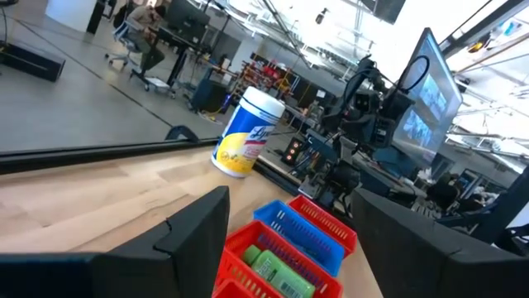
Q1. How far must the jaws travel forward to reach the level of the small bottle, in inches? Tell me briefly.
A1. 7.0 in forward.

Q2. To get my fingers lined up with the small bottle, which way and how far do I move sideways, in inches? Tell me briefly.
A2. I'd say 0.5 in left.

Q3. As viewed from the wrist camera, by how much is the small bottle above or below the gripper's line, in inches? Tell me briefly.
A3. Nudge it 7.8 in down.

